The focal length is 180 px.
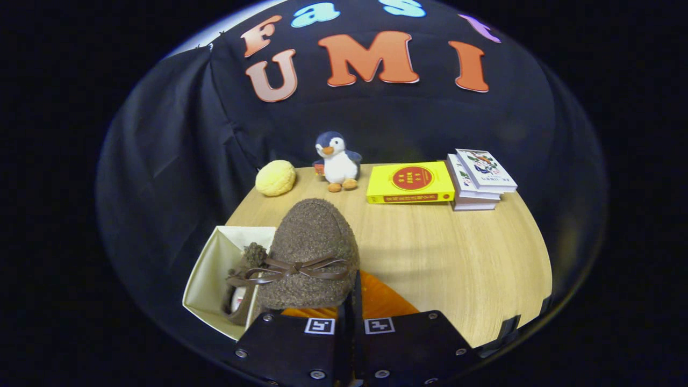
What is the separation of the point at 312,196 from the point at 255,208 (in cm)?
24.5

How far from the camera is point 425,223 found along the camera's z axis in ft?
1.50

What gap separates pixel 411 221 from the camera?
47.1cm

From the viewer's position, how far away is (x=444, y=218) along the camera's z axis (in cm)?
45.6

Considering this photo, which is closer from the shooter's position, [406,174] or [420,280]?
[420,280]

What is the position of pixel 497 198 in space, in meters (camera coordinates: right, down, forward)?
(0.468, -0.007, 0.408)

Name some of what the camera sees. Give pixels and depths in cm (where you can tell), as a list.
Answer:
- yellow round plush (275, 177): 62.5 cm
- yellow book (410, 183): 52.0 cm
- penguin toy (336, 161): 59.6 cm
- wooden table (457, 252): 36.3 cm
- open cream storage box (215, 269): 29.5 cm
- brown ribbon bow (290, 269)

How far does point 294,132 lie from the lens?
821mm

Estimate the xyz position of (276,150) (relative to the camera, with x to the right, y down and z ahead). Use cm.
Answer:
(-43.6, -34.4, 94.8)

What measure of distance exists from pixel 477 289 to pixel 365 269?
0.28 m

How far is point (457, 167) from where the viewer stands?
537 mm

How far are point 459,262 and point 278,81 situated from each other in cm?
104.7

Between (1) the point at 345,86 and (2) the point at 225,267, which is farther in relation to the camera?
(1) the point at 345,86

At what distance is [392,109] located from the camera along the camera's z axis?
60.9 centimetres

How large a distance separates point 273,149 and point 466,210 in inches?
40.44

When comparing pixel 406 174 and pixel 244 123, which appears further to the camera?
pixel 244 123

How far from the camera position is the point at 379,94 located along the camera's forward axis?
573 millimetres

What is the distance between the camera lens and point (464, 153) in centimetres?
55.9
